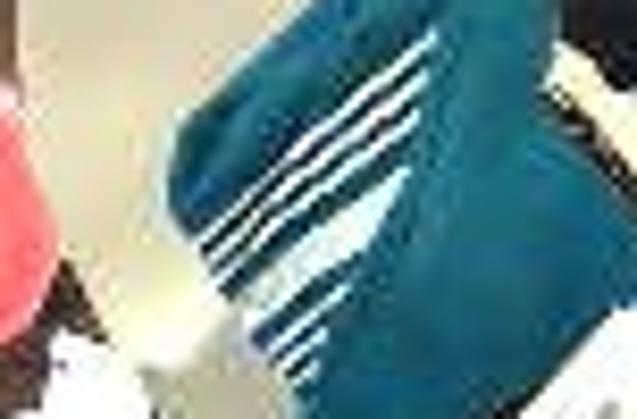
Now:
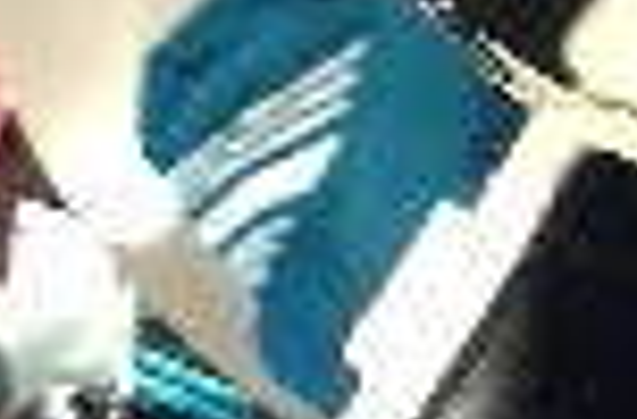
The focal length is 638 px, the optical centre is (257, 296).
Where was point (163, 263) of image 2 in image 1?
[202, 386]
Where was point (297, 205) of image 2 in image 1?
[352, 269]
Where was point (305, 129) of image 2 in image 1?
[361, 165]
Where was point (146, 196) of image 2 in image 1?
[186, 312]
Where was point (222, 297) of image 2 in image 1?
[264, 414]
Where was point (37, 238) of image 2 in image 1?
[73, 372]
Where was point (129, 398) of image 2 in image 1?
out of view
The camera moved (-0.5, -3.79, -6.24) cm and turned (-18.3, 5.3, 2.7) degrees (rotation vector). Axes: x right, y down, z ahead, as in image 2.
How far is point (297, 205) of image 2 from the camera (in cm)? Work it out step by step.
Same point in image 1: (352, 269)
Lens distortion: small
Without the rotation = (352, 269) rotated by (18.3, -5.3, -2.7) degrees = (290, 52)
Shift in y = 52 − 205 = -153 px
Pixels from centre = 52 − 296 = -244 px
Depth = (focal length × move down − pixels from centre × move ahead) / shift = (638 × (-3.79) − (-244) × (-6.24)) / (-153) = (-2418.02 − 1522.56) / (-153) = -3940.58 / (-153) = 25.8 cm
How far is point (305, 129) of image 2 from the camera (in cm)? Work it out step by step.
Same point in image 1: (361, 165)
Lens distortion: small
Without the rotation = (361, 165) rotated by (18.3, -5.3, -2.7) degrees = (298, -72)
Shift in y = -72 − 129 = -201 px
Pixels from centre = -72 − 296 = -368 px
Depth = (focal length × move down − pixels from centre × move ahead) / shift = (638 × (-3.79) − (-368) × (-6.24)) / (-201) = (-2418.02 − 2296.32) / (-201) = -4714.34 / (-201) = 23.5 cm
